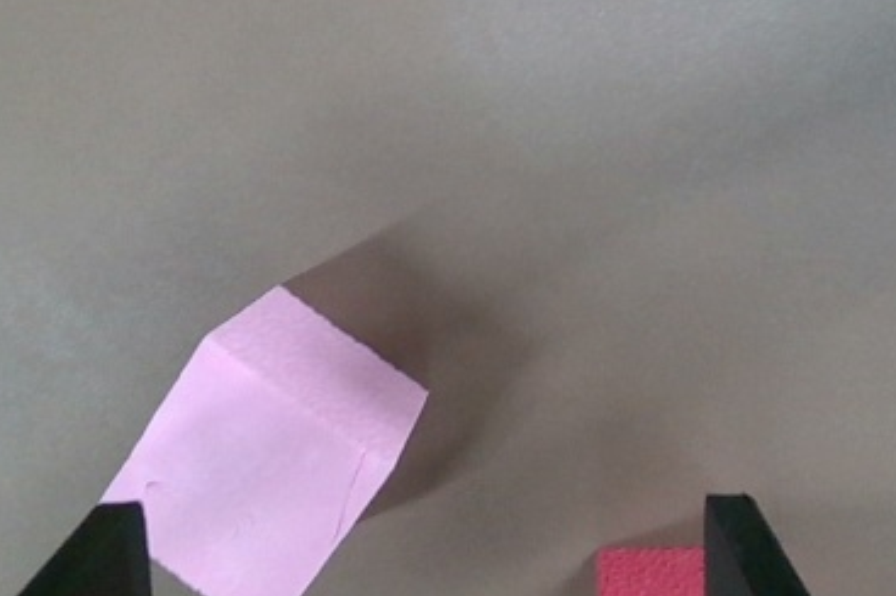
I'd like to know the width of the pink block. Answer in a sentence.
Measured across, the pink block comes to 60 mm.
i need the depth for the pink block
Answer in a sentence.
The pink block is at a depth of 247 mm.
